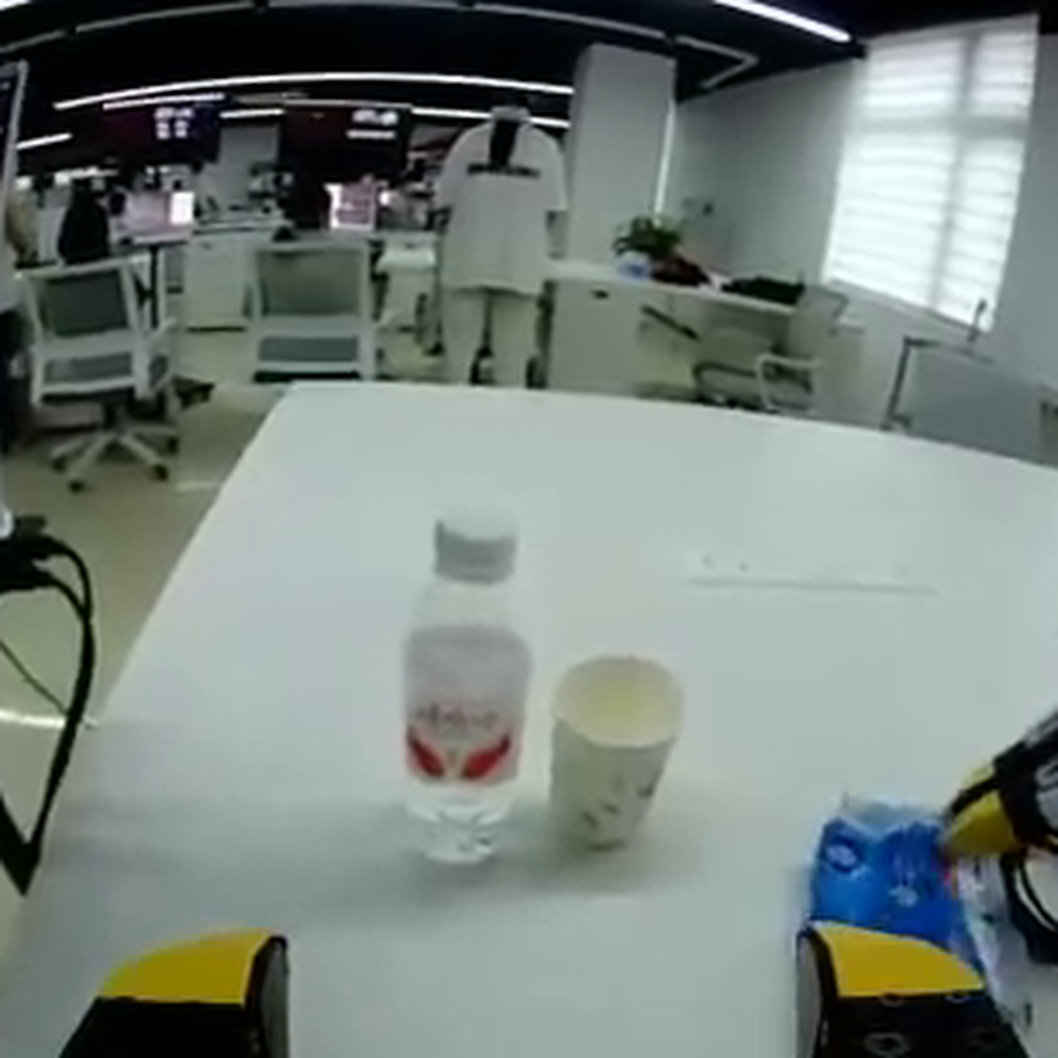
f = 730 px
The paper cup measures 5.6 cm across.
